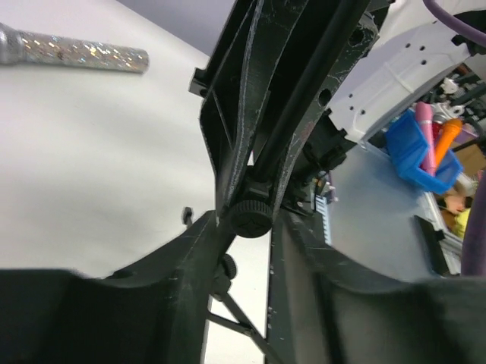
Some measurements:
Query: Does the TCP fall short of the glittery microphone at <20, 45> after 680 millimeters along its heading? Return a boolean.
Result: false
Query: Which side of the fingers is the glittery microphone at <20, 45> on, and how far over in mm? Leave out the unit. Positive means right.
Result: -302
